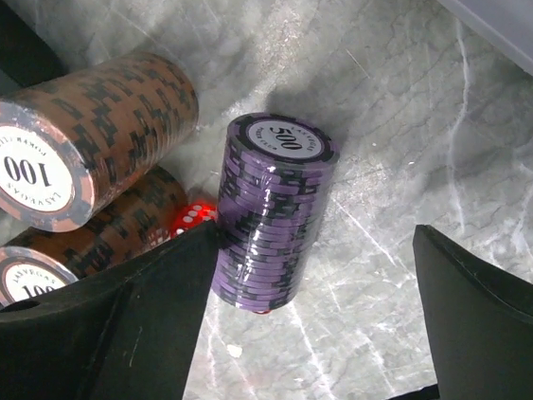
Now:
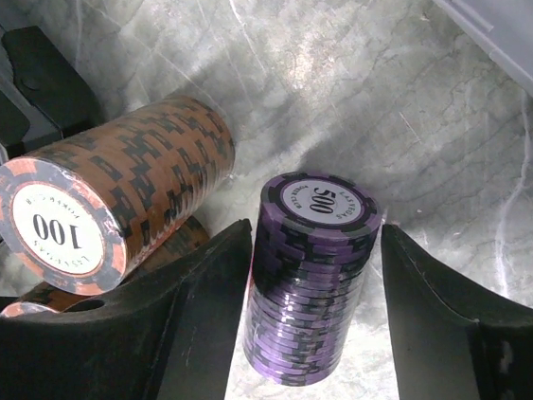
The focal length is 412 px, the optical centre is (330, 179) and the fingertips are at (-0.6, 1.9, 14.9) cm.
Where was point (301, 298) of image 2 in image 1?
[266, 235]
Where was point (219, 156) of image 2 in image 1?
[181, 106]
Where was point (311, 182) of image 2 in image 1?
[273, 122]
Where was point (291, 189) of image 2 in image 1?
[255, 127]
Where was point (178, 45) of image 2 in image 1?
[133, 2]
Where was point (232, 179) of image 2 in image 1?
[198, 130]
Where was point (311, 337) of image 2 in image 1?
[274, 271]
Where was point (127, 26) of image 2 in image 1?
out of view
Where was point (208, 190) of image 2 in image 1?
[174, 139]
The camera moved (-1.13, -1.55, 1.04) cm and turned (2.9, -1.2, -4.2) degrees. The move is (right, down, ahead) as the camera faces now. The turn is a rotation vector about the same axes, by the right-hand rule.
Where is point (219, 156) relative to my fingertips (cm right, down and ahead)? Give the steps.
In image 1: (181, 106)
Lens distortion: small
Without the rotation = (181, 106) rotated by (-2.9, 1.2, 4.2) degrees = (197, 118)
Parallax in y = 118 - 156 = -38 px
Pixels from centre = 118 - 179 = -61 px
Depth = (focal length * move down - pixels from centre * move ahead) / parallax = (412 * (-1.55) - (-61) * 1.04) / (-38) = (-638.6 - (-63.44)) / (-38) = -575.16 / (-38) = 15.1 cm
Right of the camera = (x - centre x) * depth / focal length = (219 - 330) * 15.1 / 412 = -4.1 cm
Down from the camera = (y - centre y) * depth / focal length = (156 - 179) * 15.1 / 412 = -0.8 cm
Offset = (right, down, depth) - fingertips = (-4.1, -0.8, 15.1) - (-0.6, 1.9, 14.9) = (-3.5, -2.7, 0.2) cm
Would closing now pinch that exact spot? no
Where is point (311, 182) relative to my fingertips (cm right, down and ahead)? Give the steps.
In image 1: (273, 122)
Lens distortion: small
Without the rotation = (273, 122) rotated by (-2.9, 1.2, 4.2) degrees = (286, 140)
Parallax in y = 140 - 182 = -42 px
Pixels from centre = 140 - 179 = -39 px
Depth = (focal length * move down - pixels from centre * move ahead) / parallax = (412 * (-1.55) - (-39) * 1.04) / (-42) = (-638.6 - (-40.56)) / (-42) = -598.04 / (-42) = 14.2 cm
Right of the camera = (x - centre x) * depth / focal length = (311 - 330) * 14.2 / 412 = -0.7 cm
Down from the camera = (y - centre y) * depth / focal length = (182 - 179) * 14.2 / 412 = 0.1 cm
Offset = (right, down, depth) - fingertips = (-0.7, 0.1, 14.2) - (-0.6, 1.9, 14.9) = (-0.1, -1.8, -0.7) cm
Would closing now pinch that exact spot? maybe
